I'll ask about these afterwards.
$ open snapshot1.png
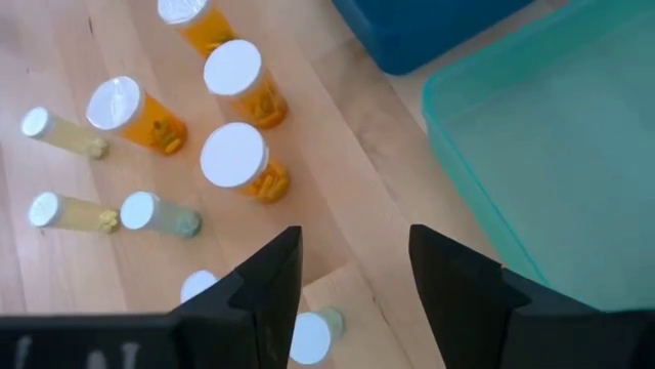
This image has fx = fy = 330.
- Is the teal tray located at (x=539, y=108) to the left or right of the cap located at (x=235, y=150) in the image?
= right
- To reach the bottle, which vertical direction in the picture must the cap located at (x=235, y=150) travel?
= up
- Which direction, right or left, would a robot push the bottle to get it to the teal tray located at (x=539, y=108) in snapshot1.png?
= right
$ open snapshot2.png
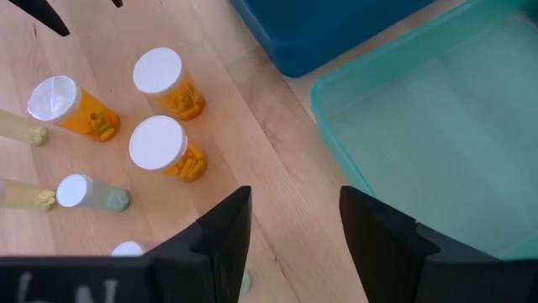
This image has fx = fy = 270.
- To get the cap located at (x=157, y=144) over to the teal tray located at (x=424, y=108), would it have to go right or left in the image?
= right
